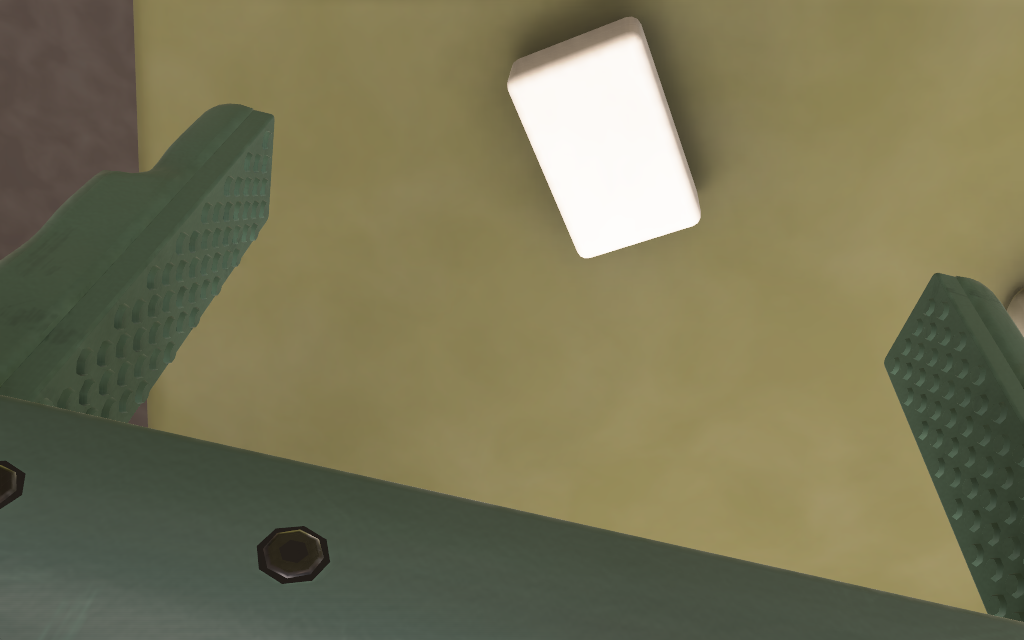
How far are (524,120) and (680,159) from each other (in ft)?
0.13

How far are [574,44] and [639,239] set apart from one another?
0.05 m

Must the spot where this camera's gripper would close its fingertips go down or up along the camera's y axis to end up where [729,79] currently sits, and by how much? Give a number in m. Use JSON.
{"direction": "up", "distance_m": 0.049}

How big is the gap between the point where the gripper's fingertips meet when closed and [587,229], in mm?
88

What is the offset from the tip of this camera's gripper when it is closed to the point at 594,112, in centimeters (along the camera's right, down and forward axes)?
(0.6, -3.8, 6.9)

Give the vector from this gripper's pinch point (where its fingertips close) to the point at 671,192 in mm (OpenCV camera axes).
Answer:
(27, -20, 79)

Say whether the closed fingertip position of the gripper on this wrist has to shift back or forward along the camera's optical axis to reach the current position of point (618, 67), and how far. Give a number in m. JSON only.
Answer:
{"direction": "forward", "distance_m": 0.062}

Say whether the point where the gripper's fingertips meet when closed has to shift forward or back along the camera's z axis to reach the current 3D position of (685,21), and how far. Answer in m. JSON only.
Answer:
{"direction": "forward", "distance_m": 0.072}

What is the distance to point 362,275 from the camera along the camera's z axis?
0.28 m

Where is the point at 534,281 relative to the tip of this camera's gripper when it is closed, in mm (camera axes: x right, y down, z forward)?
(-7, 1, 119)

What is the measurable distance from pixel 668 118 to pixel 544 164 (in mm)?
33

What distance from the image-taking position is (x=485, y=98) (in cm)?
24.0

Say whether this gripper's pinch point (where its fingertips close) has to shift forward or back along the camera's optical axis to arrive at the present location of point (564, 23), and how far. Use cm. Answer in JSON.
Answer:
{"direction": "forward", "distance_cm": 7.5}

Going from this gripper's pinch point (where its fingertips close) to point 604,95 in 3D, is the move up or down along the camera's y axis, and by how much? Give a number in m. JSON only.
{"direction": "up", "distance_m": 0.042}

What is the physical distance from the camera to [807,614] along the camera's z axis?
6.5 centimetres

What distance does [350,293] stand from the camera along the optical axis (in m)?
0.28

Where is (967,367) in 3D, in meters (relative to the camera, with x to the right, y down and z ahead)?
(0.067, 0.007, 0.132)

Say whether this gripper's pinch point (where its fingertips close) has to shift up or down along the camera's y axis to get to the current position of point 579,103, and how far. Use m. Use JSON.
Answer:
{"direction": "up", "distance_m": 0.040}

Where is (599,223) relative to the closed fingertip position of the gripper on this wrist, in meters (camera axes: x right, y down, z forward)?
(0.009, -0.013, 0.086)

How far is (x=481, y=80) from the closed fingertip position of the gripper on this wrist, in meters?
0.10
